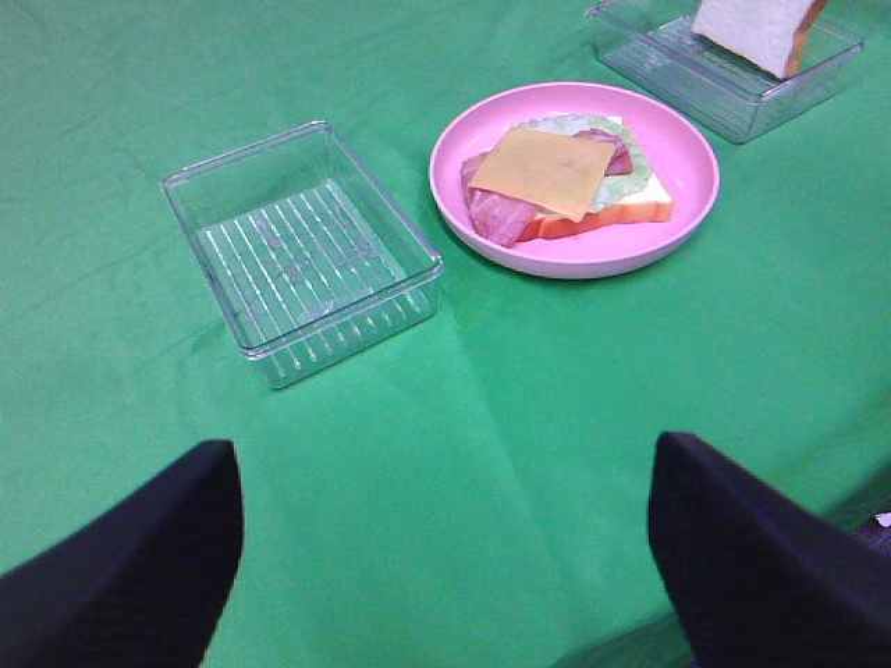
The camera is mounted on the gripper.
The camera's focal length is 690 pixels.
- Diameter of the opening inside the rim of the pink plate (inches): 7.6
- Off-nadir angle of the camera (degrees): 38
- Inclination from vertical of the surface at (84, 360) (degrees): 90
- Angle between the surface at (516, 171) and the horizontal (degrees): 2
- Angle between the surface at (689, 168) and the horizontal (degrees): 47
